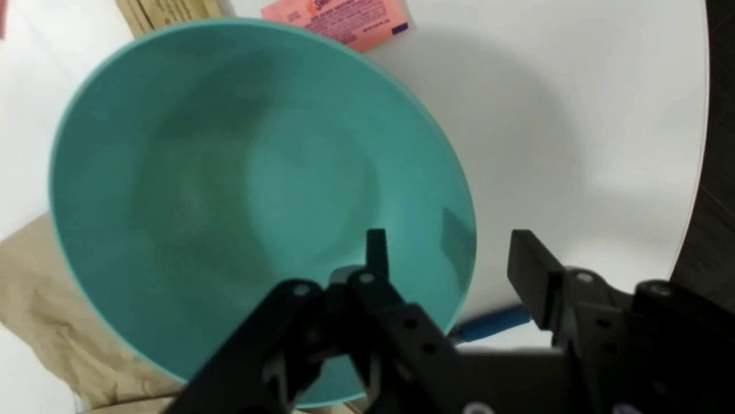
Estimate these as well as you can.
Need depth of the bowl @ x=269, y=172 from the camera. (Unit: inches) approx. 8.5 inches
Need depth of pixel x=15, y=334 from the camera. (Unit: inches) approx. 10.5 inches
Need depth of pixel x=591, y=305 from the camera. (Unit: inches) approx. 4.1 inches
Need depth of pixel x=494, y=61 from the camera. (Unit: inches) approx. 7.9 inches
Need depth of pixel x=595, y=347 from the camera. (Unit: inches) approx. 3.5 inches
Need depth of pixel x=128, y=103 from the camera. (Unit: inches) approx. 6.2 inches
